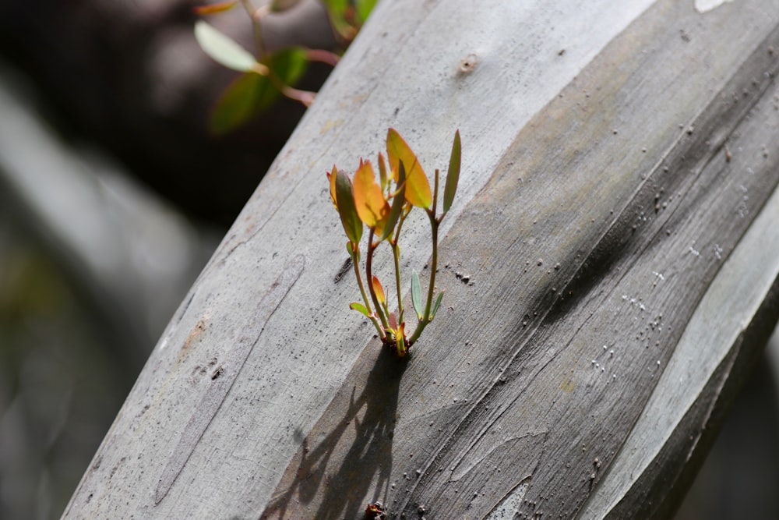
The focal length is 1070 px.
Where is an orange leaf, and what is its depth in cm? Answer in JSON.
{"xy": [412, 171], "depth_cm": 42.6}
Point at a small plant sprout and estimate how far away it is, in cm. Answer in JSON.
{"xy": [388, 228], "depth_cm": 42.5}
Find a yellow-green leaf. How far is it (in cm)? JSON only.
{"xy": [396, 205], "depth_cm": 41.9}
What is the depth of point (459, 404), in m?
0.477
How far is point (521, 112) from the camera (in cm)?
54.7
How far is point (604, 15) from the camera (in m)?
0.577
